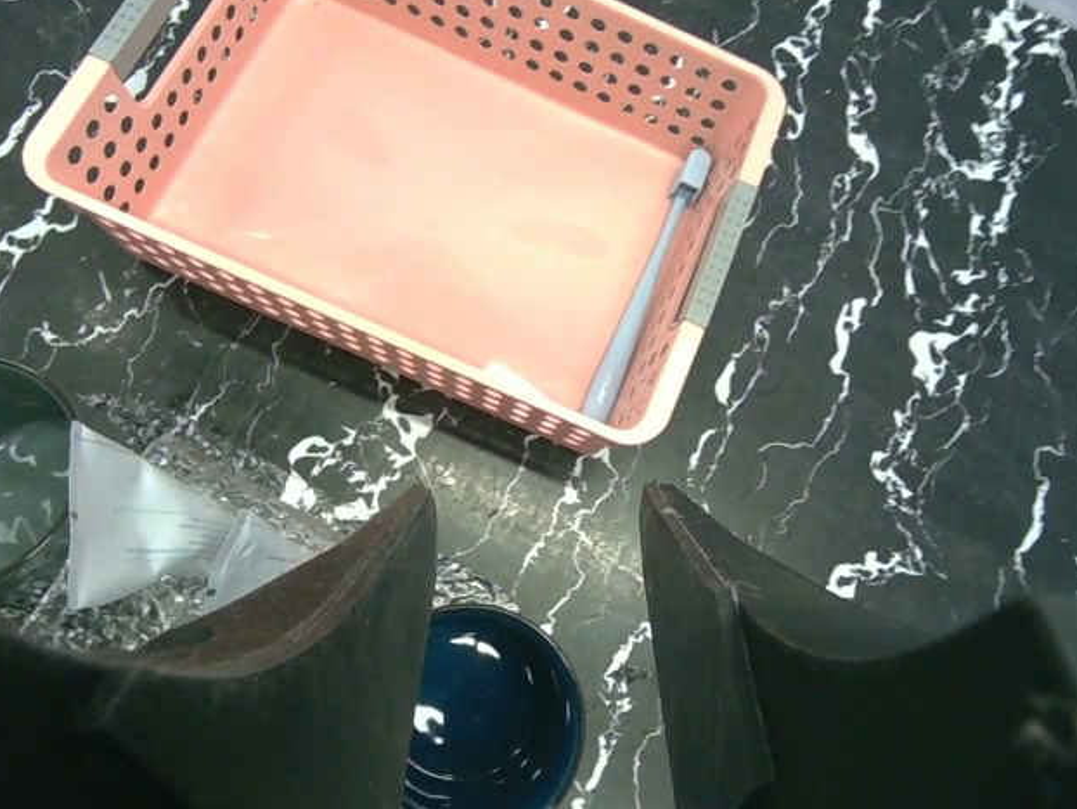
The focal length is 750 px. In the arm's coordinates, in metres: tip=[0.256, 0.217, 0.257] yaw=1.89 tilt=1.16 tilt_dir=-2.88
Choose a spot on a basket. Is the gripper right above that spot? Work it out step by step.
Basket: at (404, 142)
Going straight down, the gripper lands at: (470, 567)
Error right in the picture: about -0.042 m
Error up in the picture: about 0.235 m
Picture right, in the arm's axes = (cos(yaw), sin(yaw)) = (cos(1.89), sin(1.89)) = (-0.314, 0.949)
Picture up, in the arm's axes = (-sin(yaw), cos(yaw)) = (-0.949, -0.314)
Move = error right * picture right + error up * picture up = -0.042 * (-0.314, 0.949) + 0.235 * (-0.949, -0.314) = (-0.210, -0.114) m
Goal = tip + move = (0.256, 0.217) + (-0.210, -0.114) = (0.046, 0.103) m
Distance to move = sqrt((-0.210)^2 + (-0.114)^2) = 0.239 m
Lined up (within 0.02 m)? 0.239 >= 0.02, so no
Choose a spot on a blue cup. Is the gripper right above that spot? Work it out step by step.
Blue cup: at (501, 705)
Going straight down, the gripper lands at: (470, 567)
Error right in the picture: about 0.016 m
Error up in the picture: about -0.064 m
Picture right, in the arm's axes = (cos(yaw), sin(yaw)) = (cos(1.89), sin(1.89)) = (-0.314, 0.949)
Picture up, in the arm's axes = (-sin(yaw), cos(yaw)) = (-0.949, -0.314)
Move = error right * picture right + error up * picture up = 0.016 * (-0.314, 0.949) + (-0.064) * (-0.949, -0.314) = (0.056, 0.035) m
Goal = tip + move = (0.256, 0.217) + (0.056, 0.035) = (0.312, 0.252) m
Distance to move = sqrt(0.056^2 + 0.035^2) = 0.066 m
Lined up (within 0.02 m)? 0.066 >= 0.02, so no
